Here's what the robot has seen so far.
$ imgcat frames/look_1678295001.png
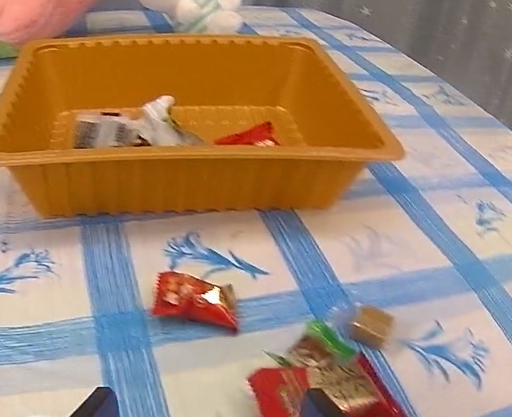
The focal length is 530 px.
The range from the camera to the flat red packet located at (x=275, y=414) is 9 inches.
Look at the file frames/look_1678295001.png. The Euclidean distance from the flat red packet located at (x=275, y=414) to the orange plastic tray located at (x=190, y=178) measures 7 inches.
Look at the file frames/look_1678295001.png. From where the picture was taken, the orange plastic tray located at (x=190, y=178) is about 13 inches away.
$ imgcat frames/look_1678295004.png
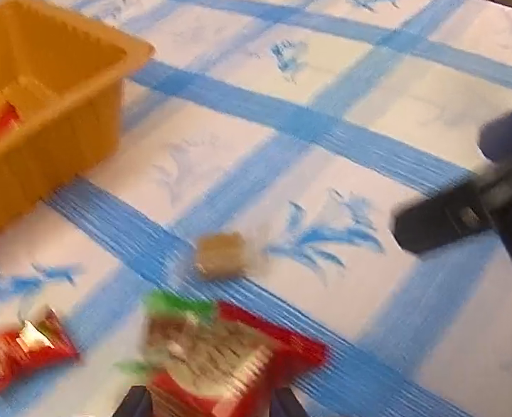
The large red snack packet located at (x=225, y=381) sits 7 inches from the camera.
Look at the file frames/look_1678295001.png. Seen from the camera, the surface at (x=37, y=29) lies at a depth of 21 inches.
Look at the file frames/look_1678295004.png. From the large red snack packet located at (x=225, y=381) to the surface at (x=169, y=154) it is 7 inches.
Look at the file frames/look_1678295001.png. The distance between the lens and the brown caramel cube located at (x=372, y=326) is 11 inches.
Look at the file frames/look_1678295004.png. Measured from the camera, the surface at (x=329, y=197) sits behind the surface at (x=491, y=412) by 4 inches.
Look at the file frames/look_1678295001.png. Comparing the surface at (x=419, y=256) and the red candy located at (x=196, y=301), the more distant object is the surface at (x=419, y=256).
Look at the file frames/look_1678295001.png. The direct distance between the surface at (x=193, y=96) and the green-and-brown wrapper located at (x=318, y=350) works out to 12 inches.
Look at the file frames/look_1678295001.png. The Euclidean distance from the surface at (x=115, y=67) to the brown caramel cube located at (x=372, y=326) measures 13 inches.
